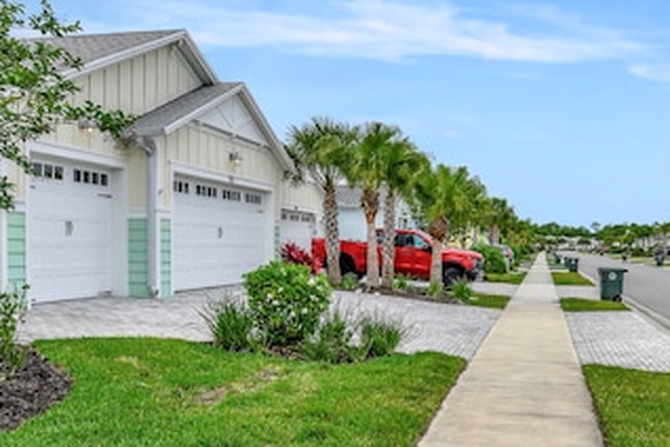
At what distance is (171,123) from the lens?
16541mm

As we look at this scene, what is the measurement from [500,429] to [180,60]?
15.0 m

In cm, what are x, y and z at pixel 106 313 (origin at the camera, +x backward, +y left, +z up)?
(-1388, 389, -156)

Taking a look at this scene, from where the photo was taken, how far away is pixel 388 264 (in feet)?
75.8

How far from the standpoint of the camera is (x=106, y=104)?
16.3m

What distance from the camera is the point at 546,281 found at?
3192 centimetres

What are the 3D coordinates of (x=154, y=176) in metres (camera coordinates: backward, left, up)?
(-16.47, 3.64, 0.97)

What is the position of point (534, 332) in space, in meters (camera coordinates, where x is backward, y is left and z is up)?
(-13.65, -3.66, -2.00)

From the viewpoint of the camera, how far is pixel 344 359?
973cm

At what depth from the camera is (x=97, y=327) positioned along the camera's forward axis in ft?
39.4

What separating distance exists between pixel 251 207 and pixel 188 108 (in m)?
4.75

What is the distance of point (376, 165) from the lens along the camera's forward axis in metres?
23.4

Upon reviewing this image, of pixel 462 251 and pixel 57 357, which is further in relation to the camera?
pixel 462 251

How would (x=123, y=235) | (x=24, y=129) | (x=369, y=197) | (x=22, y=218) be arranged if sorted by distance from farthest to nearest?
(x=369, y=197), (x=123, y=235), (x=22, y=218), (x=24, y=129)

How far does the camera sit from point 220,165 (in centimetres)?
1945

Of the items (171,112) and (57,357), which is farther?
(171,112)

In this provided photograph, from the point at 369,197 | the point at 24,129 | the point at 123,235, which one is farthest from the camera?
the point at 369,197

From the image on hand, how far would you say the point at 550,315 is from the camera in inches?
664

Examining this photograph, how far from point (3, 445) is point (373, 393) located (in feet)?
10.8

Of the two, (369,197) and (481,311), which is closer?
(481,311)

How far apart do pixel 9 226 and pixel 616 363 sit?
393 inches

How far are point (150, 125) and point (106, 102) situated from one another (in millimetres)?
945

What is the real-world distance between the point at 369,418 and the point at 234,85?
581 inches
